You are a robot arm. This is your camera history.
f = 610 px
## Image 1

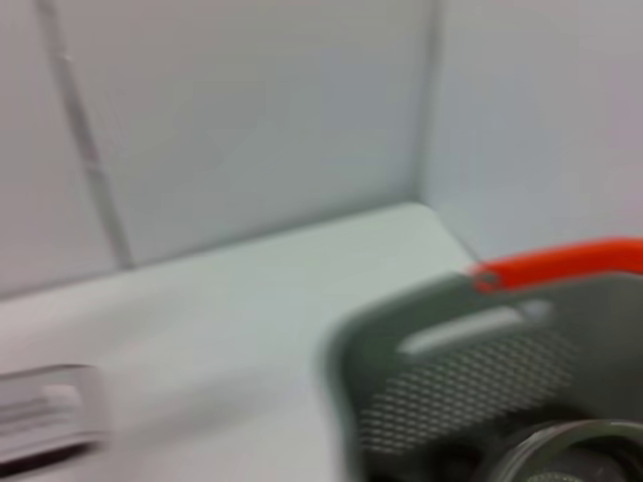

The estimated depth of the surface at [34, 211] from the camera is 62 cm.
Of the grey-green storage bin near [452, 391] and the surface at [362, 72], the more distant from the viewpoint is the surface at [362, 72].
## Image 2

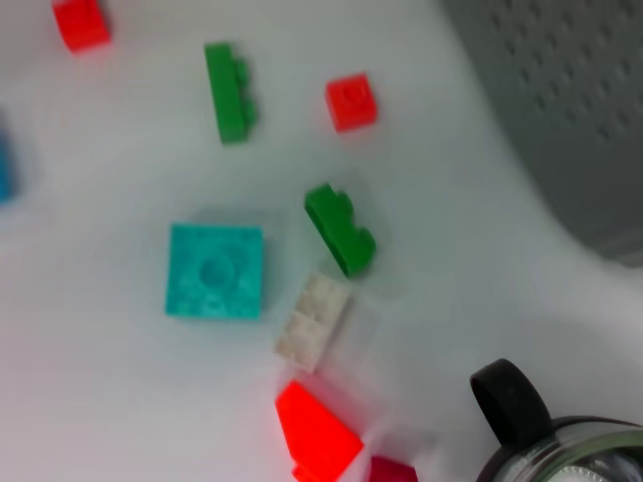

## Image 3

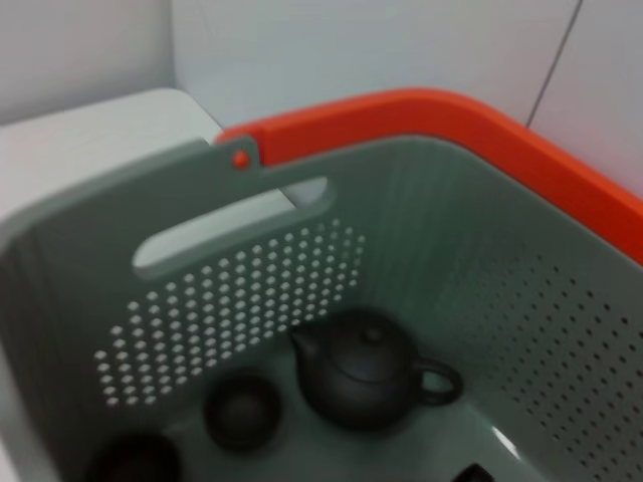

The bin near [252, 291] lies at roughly 34 cm from the camera.
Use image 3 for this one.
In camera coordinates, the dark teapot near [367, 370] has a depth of 36 cm.
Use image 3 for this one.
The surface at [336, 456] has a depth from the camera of 37 cm.
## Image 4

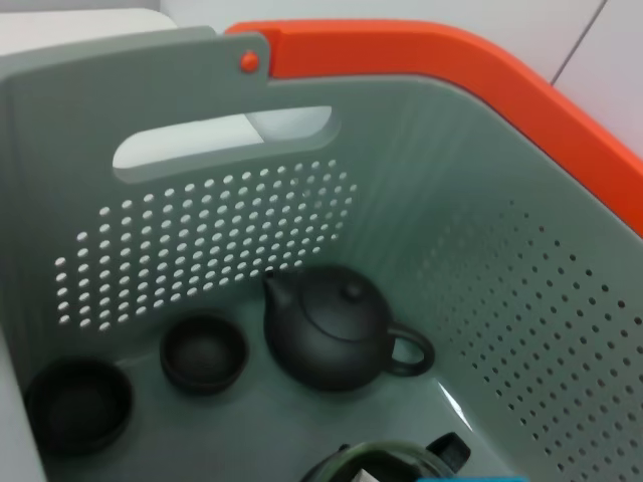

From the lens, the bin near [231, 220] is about 31 cm away.
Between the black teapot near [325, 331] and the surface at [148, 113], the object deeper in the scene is the black teapot near [325, 331].
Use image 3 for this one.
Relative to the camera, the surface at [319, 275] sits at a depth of 37 cm.
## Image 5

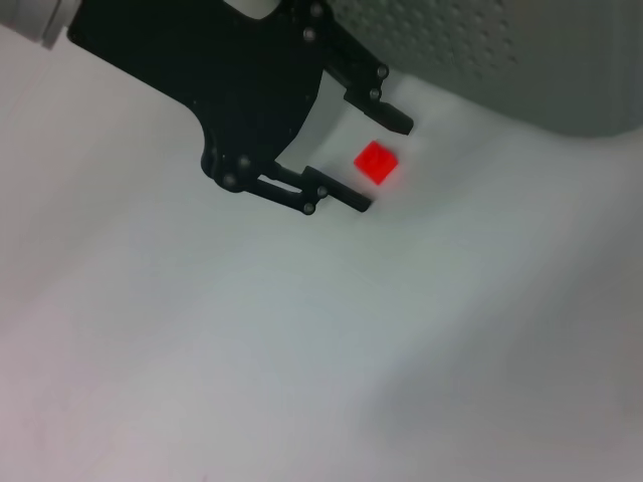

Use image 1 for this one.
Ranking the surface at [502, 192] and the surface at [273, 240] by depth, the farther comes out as the surface at [273, 240].
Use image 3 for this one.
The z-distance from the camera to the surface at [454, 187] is 34 cm.
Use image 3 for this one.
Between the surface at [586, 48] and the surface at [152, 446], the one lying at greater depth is the surface at [152, 446].
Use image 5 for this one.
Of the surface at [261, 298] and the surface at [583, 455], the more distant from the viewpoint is the surface at [261, 298].
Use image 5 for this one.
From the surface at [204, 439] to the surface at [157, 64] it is 18 cm.
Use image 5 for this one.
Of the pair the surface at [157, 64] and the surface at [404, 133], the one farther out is the surface at [404, 133].
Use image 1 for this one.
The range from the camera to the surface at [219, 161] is 66 cm.
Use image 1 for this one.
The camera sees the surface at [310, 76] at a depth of 64 cm.
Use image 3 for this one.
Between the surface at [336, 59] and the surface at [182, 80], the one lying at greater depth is the surface at [182, 80].
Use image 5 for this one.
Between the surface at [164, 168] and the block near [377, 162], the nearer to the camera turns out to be the block near [377, 162].
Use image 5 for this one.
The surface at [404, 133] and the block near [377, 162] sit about 2 cm from each other.
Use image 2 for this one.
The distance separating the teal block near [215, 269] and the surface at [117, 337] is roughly 4 cm.
